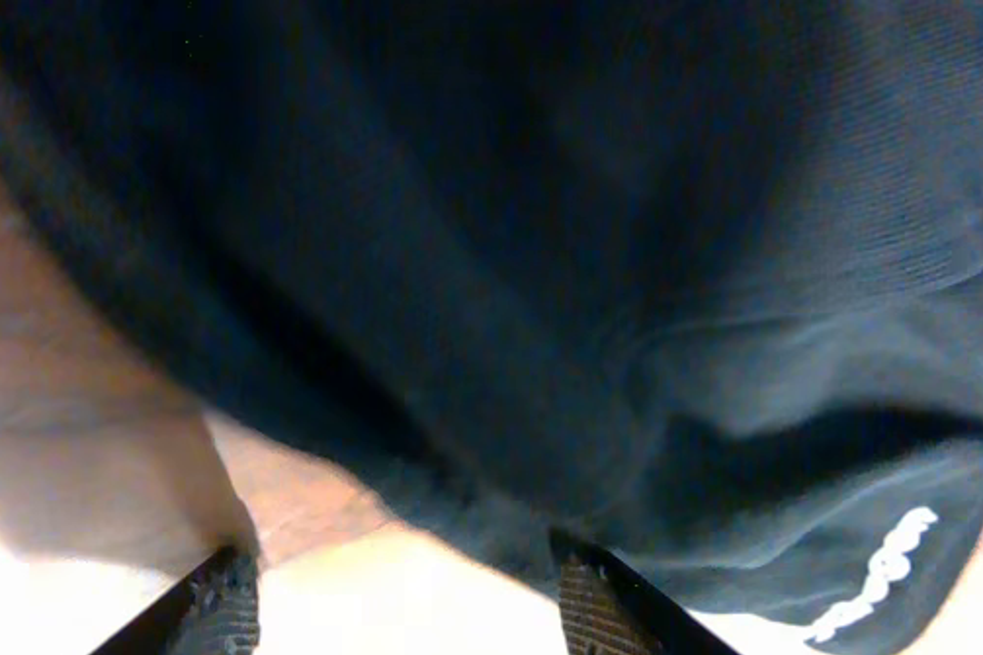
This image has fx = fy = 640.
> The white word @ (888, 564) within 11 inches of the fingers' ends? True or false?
true
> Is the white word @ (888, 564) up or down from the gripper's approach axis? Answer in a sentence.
In gripper coordinates, the vertical direction toward the white word @ (888, 564) is down.
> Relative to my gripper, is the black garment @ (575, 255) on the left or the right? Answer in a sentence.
Measured against the claw, the black garment @ (575, 255) lies right.
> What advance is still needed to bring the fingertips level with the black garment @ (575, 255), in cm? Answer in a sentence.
Looking down the gripper's axis, the fingertips are behind the black garment @ (575, 255) by 1.5 centimeters.
